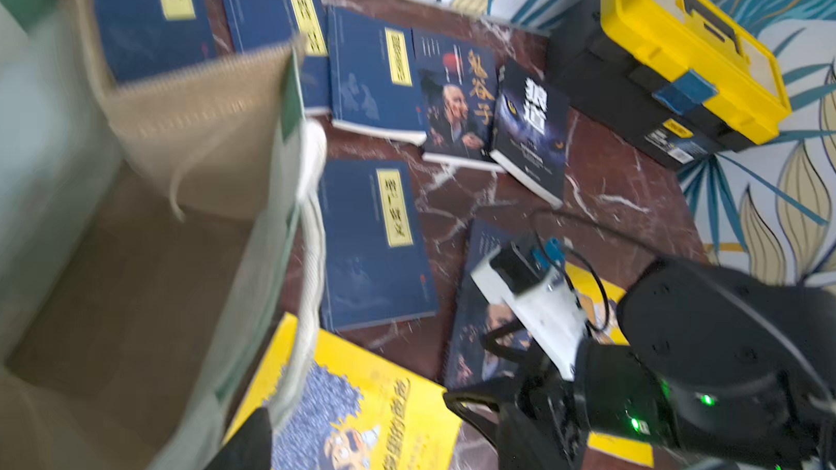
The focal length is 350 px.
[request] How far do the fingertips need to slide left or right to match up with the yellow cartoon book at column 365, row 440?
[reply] left by 17 millimeters
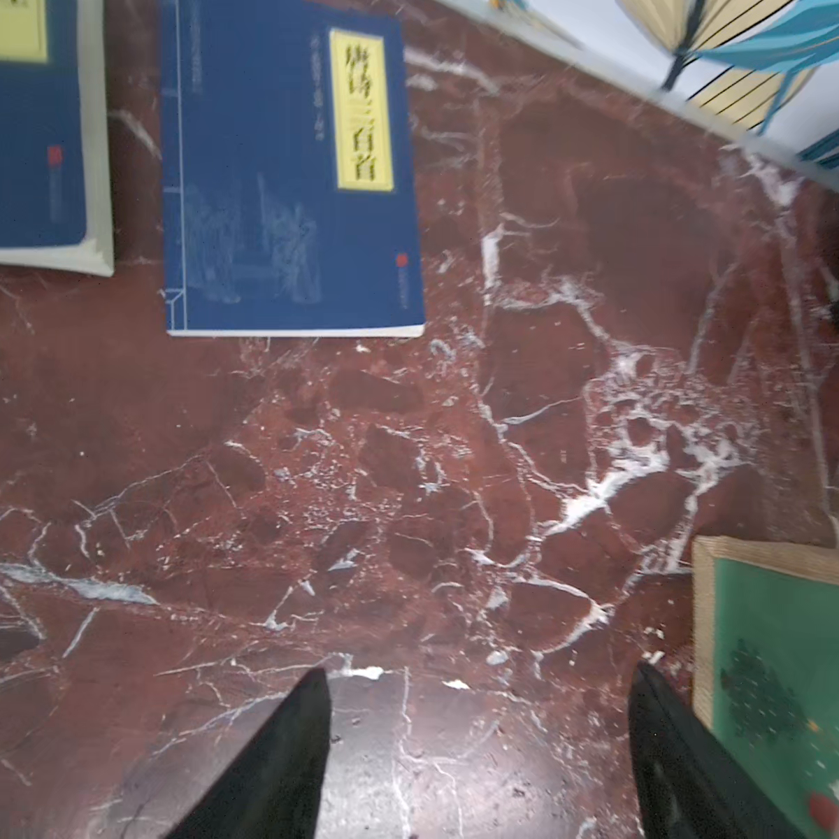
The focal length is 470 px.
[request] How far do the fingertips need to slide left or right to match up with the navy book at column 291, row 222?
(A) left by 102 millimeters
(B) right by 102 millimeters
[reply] (A)
